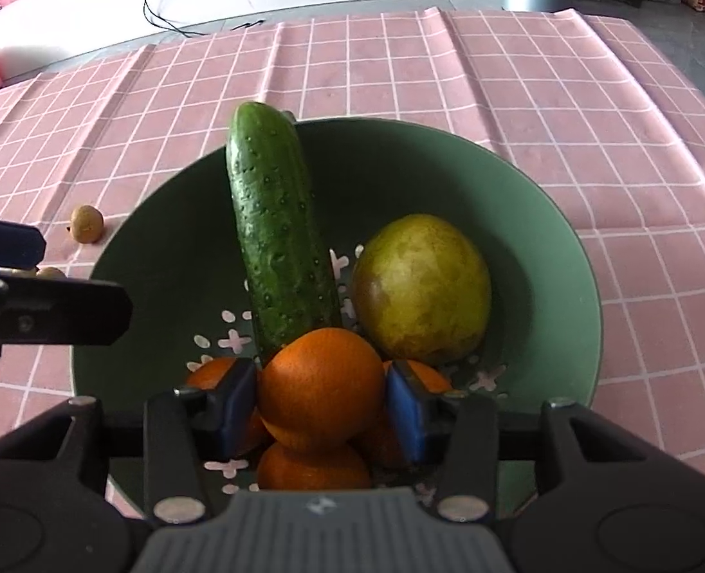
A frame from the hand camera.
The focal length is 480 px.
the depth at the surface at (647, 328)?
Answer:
about 227 mm
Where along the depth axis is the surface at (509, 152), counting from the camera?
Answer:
about 317 mm
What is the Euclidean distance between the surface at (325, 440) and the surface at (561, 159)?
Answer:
about 271 mm
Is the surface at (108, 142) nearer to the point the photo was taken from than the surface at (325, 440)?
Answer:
nope
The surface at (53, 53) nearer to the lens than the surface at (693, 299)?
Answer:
nope
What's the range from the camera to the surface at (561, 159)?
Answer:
about 310 mm
